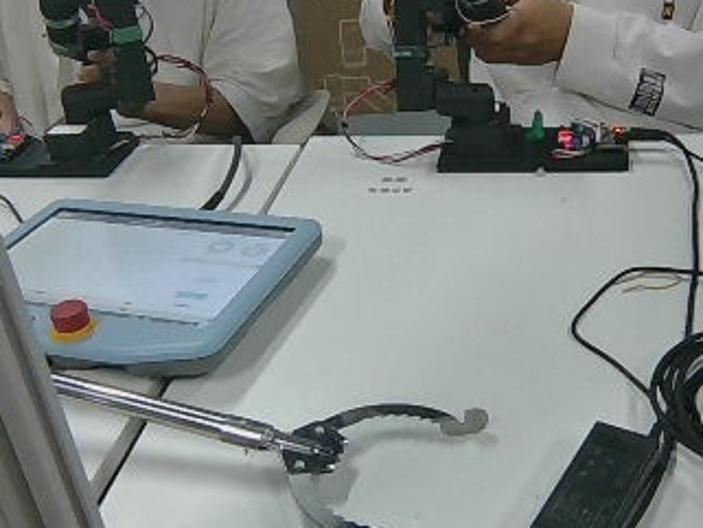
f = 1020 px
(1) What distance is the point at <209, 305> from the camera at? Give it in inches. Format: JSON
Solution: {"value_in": 32.7}
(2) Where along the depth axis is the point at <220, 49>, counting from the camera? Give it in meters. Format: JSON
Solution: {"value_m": 1.402}
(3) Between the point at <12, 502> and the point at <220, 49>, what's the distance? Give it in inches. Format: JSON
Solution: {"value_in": 39.5}
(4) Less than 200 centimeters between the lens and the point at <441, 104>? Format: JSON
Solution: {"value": true}
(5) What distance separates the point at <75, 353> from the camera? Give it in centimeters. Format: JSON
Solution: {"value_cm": 79.6}
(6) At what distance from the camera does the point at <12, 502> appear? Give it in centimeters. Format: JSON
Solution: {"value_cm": 48.2}
